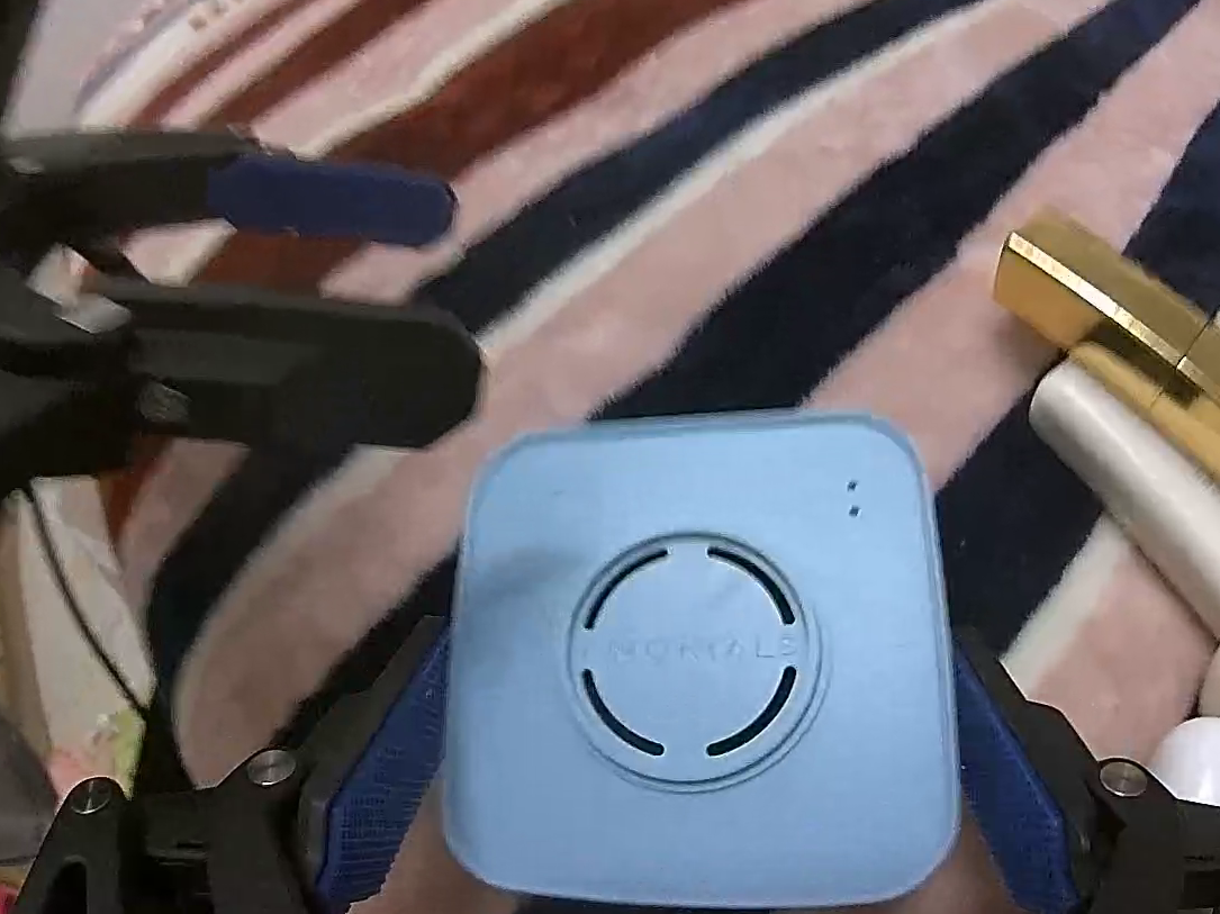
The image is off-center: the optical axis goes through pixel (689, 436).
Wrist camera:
Q1. With the camera at the origin and axes x forward, y left, z up, what are the coordinates of the round vent in meters?
A1. [0.097, -0.002, -0.032]

Q2. Give the position of the white cylindrical tube in the camera frame (x forward, y left, z up), in meters.
A2. [0.108, -0.096, -0.013]

